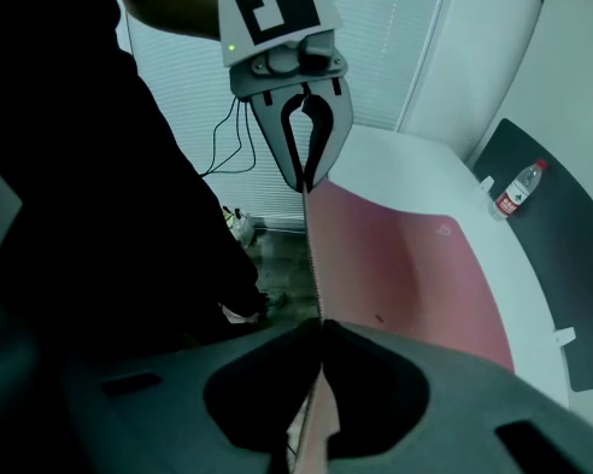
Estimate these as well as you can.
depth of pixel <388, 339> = 7.0 cm
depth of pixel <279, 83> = 13.1 cm
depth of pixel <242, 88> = 13.1 cm
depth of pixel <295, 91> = 13.6 cm
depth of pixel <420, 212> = 37.6 cm
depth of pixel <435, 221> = 35.5 cm
